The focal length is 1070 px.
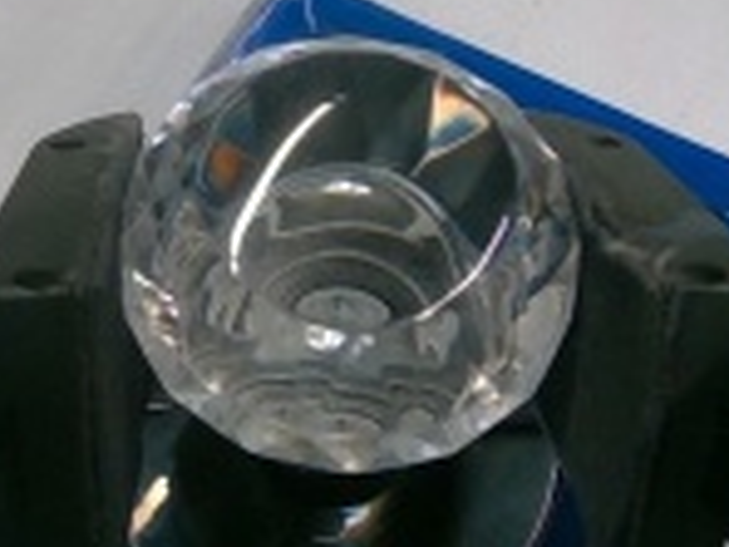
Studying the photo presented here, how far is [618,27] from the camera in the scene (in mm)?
187

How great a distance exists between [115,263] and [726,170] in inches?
3.95

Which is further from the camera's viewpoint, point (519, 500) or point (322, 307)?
point (519, 500)

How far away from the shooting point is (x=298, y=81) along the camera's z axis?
0.348ft

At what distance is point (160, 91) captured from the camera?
0.571 ft

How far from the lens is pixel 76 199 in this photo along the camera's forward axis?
94mm

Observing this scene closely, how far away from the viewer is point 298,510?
4.68 inches

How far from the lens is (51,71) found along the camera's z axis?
0.573ft

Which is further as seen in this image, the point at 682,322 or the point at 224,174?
the point at 224,174

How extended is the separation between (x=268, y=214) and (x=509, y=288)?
24mm

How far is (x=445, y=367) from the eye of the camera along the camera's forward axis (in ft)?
0.312

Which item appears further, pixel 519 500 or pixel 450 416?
pixel 519 500

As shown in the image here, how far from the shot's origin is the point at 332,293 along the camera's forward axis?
99 millimetres

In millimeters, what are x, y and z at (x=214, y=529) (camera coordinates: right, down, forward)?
(-17, 28, 117)

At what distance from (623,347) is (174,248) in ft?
0.132

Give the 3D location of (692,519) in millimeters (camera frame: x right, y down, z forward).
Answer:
(26, 20, 89)

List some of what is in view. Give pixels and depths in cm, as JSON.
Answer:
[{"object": "stamp", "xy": [347, 263], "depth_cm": 10.1}]

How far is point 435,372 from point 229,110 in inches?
1.29
